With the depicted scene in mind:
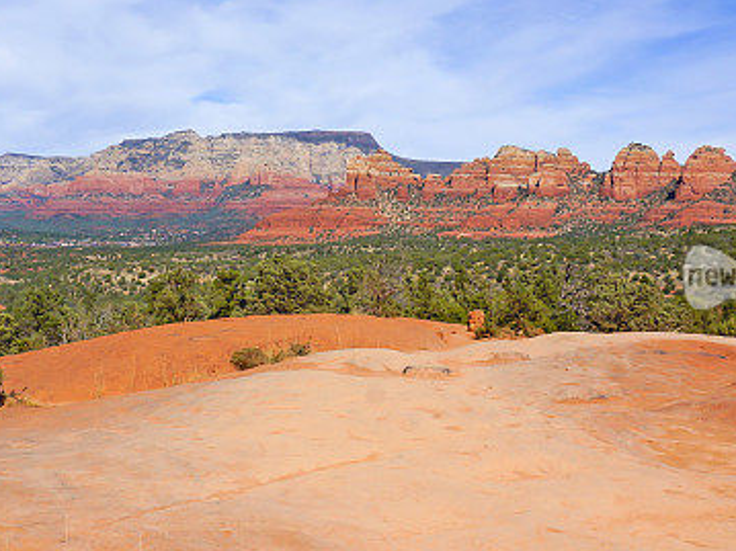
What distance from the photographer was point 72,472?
10591 millimetres

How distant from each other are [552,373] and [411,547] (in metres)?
12.9

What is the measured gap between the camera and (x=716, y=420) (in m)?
15.8

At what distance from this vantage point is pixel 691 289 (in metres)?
52.2

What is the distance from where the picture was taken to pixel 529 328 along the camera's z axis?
1368 inches

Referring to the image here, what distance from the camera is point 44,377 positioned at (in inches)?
944

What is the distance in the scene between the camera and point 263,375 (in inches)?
709

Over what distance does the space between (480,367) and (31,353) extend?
58.7 feet

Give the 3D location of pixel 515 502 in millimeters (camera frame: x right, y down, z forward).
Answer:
(2074, 3279, 10398)

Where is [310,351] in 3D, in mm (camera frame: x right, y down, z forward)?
(-2223, 2861, 26399)

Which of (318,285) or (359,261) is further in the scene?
(359,261)

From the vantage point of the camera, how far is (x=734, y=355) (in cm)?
2316

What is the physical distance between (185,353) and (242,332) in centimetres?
326

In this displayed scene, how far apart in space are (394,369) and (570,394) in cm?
475

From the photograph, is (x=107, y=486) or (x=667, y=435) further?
(x=667, y=435)

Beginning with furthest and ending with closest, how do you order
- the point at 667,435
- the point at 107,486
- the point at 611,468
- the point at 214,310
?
the point at 214,310, the point at 667,435, the point at 611,468, the point at 107,486

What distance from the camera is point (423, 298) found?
42.7 m

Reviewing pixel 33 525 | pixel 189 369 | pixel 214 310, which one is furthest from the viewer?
pixel 214 310

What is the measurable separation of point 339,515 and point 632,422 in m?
8.60

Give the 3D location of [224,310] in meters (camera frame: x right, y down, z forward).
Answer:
(-7.85, 1.94, 37.96)

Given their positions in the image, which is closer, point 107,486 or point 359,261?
point 107,486

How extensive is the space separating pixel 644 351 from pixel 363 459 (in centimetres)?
1423

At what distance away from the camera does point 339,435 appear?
13383 millimetres
